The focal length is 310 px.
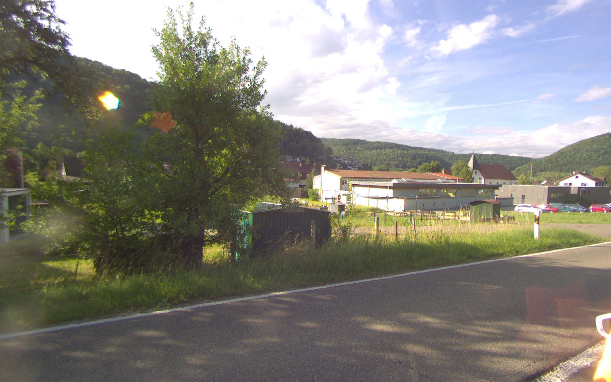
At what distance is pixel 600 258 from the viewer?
749 centimetres

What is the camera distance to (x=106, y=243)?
6.81 m

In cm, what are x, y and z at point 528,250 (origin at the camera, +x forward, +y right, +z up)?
(858, 603, -150)

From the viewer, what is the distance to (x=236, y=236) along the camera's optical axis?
722 cm

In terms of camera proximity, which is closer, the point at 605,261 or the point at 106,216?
the point at 106,216

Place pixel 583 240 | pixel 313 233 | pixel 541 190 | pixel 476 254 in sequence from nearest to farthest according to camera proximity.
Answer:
1. pixel 476 254
2. pixel 313 233
3. pixel 583 240
4. pixel 541 190

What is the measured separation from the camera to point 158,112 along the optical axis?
6305 mm

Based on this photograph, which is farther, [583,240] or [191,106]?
[583,240]

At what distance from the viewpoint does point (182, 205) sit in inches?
254

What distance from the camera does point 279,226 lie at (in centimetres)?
883

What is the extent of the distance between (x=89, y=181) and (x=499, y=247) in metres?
9.74

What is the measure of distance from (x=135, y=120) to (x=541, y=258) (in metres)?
9.51

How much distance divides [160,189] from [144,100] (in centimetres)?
160

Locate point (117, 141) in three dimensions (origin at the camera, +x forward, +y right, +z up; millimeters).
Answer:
(6590, -3995, 1052)

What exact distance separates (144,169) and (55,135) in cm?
159

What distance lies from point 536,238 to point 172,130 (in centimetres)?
1045

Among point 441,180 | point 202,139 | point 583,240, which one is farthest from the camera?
point 441,180

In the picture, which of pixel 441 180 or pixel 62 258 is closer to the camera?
pixel 62 258

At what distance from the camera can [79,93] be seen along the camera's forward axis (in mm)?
7238

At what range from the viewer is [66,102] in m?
7.30

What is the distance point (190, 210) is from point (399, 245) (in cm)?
439

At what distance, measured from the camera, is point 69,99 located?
24.1 ft

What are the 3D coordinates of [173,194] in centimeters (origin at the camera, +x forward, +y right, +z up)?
(622, -266, -2)
